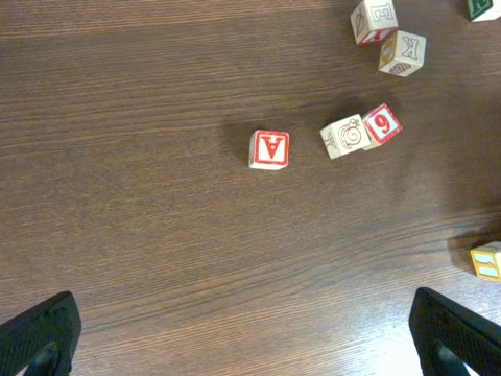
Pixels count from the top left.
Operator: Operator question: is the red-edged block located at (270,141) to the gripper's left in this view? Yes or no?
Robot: No.
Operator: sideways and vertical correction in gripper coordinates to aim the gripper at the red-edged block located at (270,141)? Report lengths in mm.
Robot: Move the gripper 21 millimeters right and 21 millimeters down.
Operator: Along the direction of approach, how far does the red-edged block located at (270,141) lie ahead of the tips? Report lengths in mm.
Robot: That'd be 212 millimeters.
